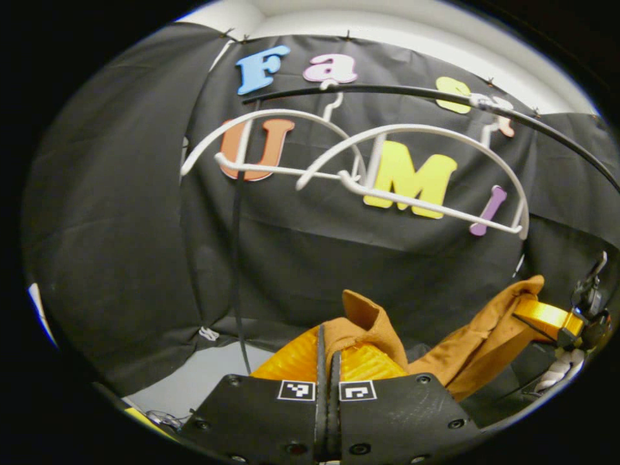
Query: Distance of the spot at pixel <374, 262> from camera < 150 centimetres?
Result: Yes.
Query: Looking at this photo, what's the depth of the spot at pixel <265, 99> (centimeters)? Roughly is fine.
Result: It's about 32 centimetres away.
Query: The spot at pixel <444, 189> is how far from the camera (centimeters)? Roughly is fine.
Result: Somewhere near 62 centimetres.
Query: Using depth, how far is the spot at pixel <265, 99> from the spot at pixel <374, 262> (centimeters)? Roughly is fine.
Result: Roughly 64 centimetres in a straight line.
